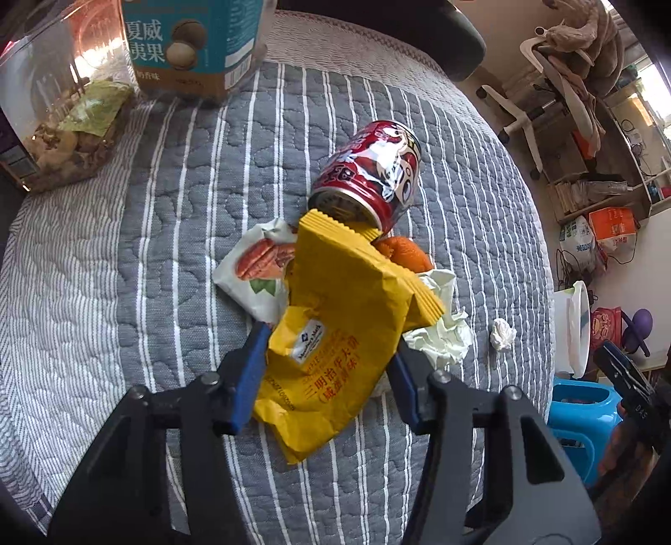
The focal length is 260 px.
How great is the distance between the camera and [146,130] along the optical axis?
13.5 centimetres

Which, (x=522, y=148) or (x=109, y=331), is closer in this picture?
(x=109, y=331)

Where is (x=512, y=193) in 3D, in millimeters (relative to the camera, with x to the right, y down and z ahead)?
(267, -100, 283)

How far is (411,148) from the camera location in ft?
0.51

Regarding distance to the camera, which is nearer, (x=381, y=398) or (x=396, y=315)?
(x=396, y=315)

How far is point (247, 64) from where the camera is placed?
0.471ft

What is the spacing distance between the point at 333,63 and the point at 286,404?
0.953 ft

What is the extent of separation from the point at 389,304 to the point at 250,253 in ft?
0.28

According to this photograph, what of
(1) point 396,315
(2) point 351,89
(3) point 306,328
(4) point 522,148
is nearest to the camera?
(1) point 396,315

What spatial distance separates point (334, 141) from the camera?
18.5 centimetres

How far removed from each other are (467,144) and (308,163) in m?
0.21

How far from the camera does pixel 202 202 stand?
0.470ft

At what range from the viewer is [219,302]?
0.14 m

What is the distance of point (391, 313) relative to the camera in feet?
0.31

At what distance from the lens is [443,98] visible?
0.26 m

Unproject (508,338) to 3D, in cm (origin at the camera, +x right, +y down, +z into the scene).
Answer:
(18.0, 7.4, 19.7)

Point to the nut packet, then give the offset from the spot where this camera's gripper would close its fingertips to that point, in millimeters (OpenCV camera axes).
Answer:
(256,268), offset (-37, -32, 9)

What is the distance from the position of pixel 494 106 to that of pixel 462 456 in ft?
5.46
